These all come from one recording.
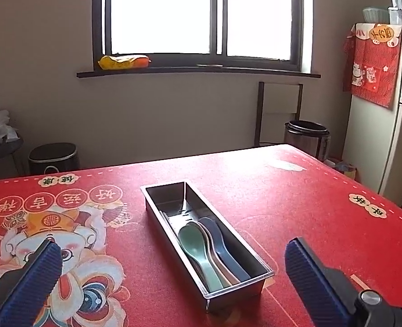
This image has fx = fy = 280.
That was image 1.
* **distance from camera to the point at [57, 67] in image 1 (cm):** 113.8
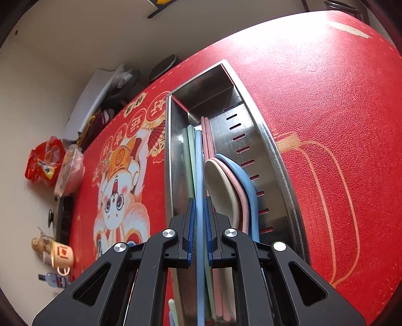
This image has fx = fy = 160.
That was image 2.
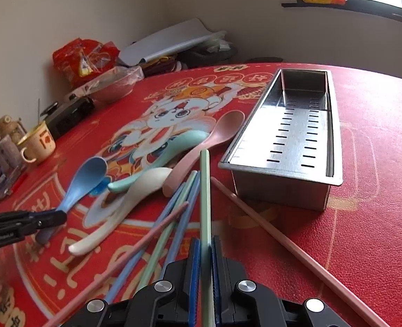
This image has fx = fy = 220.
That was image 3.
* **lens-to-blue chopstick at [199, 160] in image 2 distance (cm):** 16.7
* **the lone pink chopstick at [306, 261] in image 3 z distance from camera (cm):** 12.5
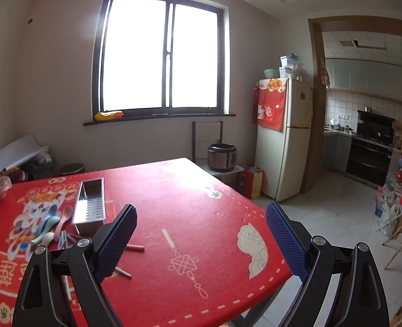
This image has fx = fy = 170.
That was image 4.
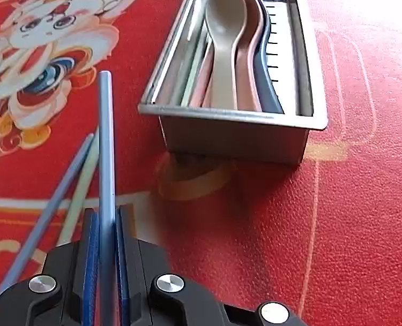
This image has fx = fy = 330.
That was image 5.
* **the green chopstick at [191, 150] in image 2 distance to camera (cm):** 18.3
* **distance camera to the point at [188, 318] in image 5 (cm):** 7.1
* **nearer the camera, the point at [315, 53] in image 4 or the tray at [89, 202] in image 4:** tray at [89, 202] in image 4
